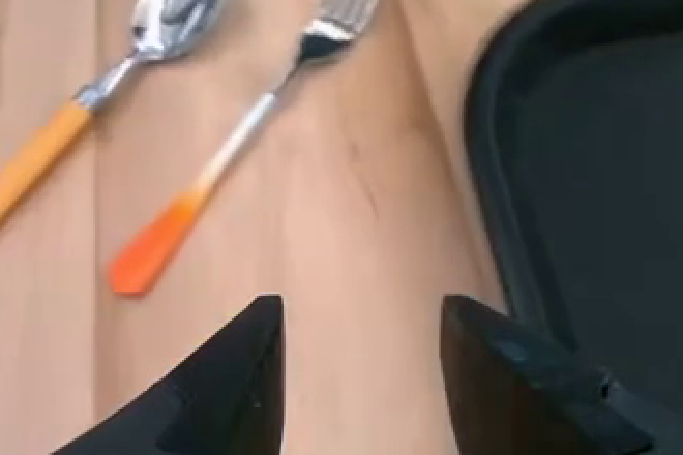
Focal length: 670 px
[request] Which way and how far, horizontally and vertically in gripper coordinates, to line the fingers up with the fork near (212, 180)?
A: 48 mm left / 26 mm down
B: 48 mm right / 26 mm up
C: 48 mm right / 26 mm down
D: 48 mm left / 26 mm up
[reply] A
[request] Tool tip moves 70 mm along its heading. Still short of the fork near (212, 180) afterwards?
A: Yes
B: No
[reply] A
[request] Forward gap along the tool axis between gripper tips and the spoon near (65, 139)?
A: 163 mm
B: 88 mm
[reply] A
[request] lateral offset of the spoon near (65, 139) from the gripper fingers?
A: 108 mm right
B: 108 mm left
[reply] B
